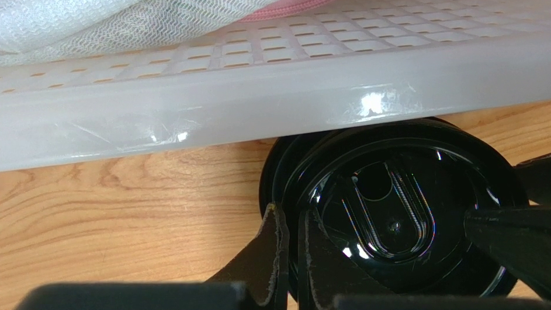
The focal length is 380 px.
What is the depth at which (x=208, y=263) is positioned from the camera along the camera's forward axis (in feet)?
0.663

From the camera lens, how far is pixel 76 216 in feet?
0.630

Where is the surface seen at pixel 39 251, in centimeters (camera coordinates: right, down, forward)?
(-11.9, 4.9, 19.5)

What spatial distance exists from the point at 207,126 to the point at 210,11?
0.155 ft

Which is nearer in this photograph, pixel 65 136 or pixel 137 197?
pixel 65 136

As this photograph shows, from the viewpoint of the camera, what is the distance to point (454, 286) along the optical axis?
5.30 inches

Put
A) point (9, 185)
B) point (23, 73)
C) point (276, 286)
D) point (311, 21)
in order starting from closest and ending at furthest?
1. point (276, 286)
2. point (23, 73)
3. point (311, 21)
4. point (9, 185)

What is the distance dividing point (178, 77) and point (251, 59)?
0.021m

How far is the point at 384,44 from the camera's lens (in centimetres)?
9.3

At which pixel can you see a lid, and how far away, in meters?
[397,225], 0.134 meters

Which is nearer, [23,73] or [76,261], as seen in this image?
[23,73]

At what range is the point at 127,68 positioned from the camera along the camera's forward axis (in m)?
0.099

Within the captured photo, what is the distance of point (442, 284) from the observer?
0.446ft

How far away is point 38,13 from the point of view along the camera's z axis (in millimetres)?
100

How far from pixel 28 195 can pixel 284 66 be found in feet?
0.546

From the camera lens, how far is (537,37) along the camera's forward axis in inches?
3.25

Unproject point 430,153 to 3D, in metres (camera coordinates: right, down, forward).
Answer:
(0.054, 0.000, 0.131)
